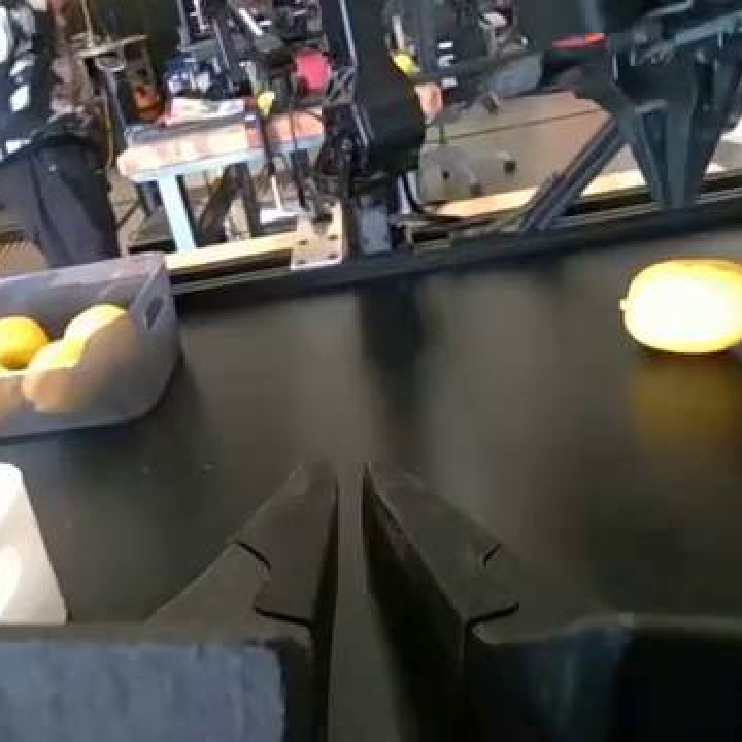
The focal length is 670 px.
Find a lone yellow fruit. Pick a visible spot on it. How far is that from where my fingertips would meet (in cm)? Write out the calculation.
Where the fingertips would meet: pixel (354, 493), depth ≈ 11.0 cm
Lone yellow fruit: pixel (699, 308), depth ≈ 39.3 cm
Forward = object depth - fingertip depth = 39.3 - 11.0 = 28.3 cm
Right of the fingertips ≈ 23.1 cm
Down from the fingertips ≈ -5.9 cm
Distance = sqrt(forward^2 + right^2 + down^2) = sqrt(28.3^2 + 23.1^2 + (-5.9)^2) = 37.0 cm
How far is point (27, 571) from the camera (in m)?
0.297
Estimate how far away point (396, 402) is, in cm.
43.5
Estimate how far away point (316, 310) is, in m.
0.584
